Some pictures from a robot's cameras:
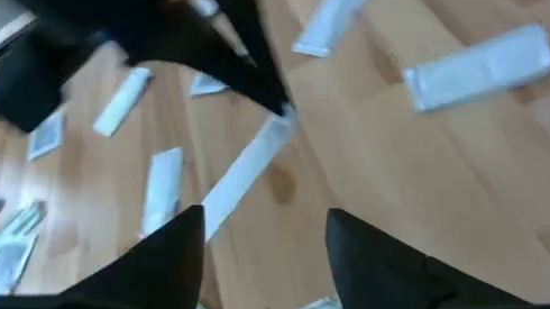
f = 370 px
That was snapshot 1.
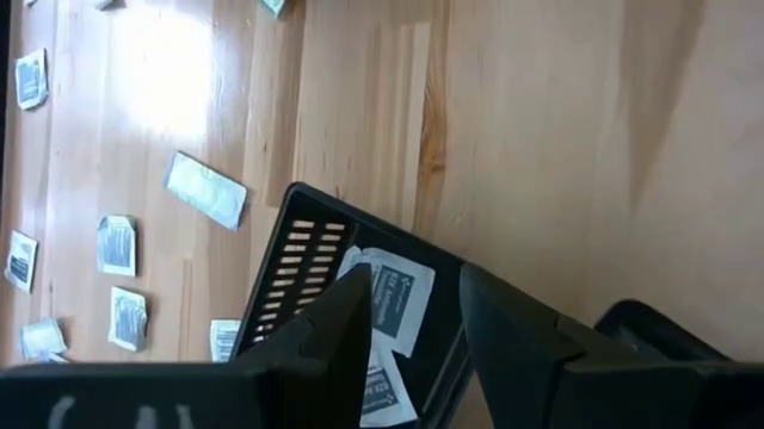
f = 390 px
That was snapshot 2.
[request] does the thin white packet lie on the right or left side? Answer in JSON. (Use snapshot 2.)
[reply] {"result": "left"}
